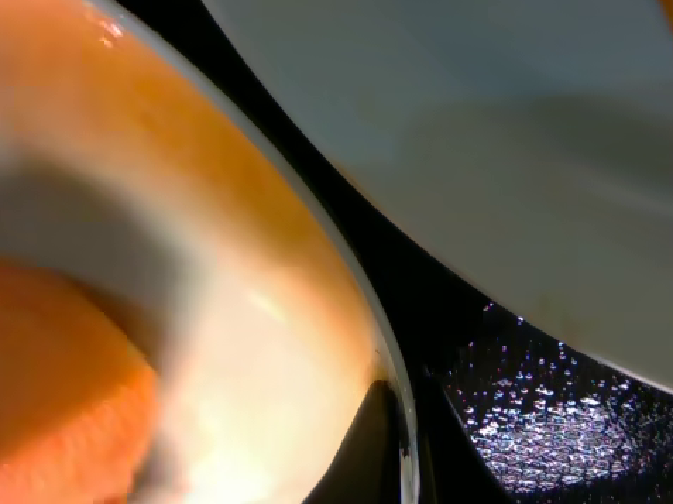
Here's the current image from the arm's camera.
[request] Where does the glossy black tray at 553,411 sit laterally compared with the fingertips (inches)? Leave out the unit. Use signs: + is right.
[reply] 1.4
